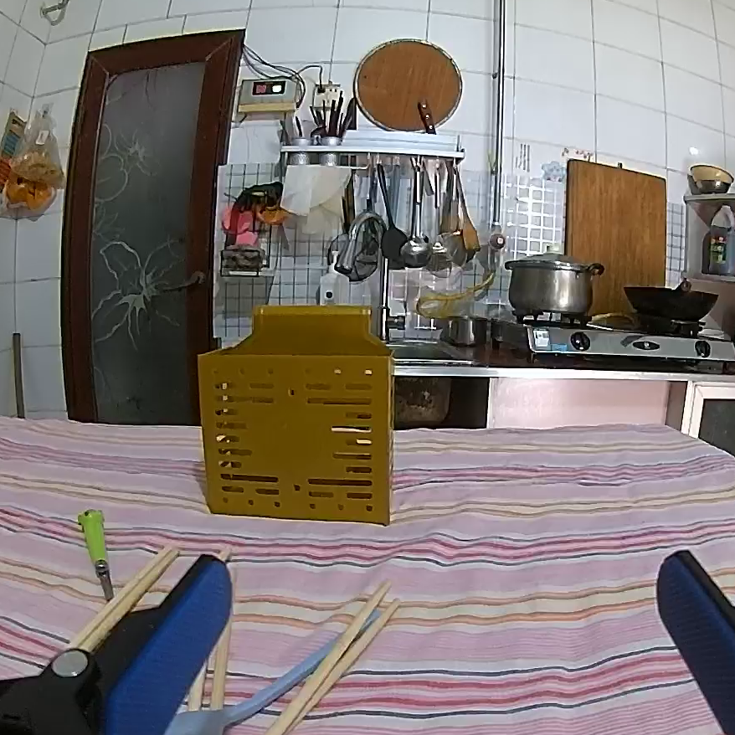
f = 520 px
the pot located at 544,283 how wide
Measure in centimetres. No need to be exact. 16
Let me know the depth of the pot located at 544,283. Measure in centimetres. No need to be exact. 138
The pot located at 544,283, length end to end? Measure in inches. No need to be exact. 9
